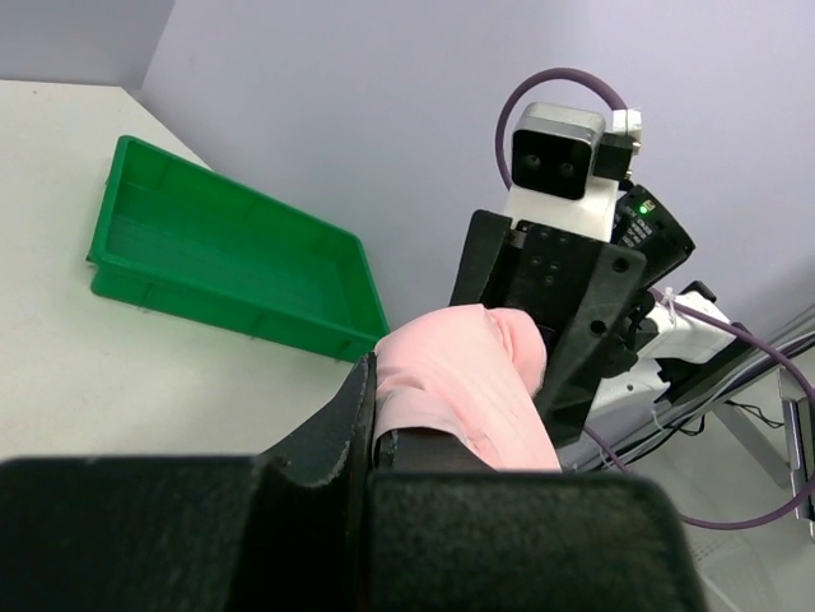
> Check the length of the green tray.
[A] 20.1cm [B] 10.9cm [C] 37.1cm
C
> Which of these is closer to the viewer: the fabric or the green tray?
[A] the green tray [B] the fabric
B
